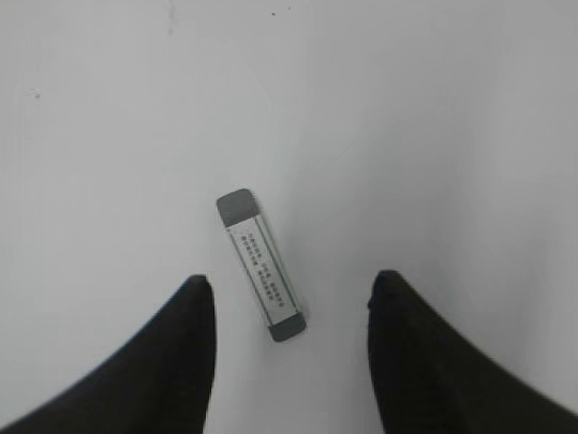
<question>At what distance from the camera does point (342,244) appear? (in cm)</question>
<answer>22.3 centimetres.</answer>
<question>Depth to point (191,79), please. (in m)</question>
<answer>0.210 metres.</answer>
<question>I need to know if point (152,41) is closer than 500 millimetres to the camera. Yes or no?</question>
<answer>Yes.</answer>
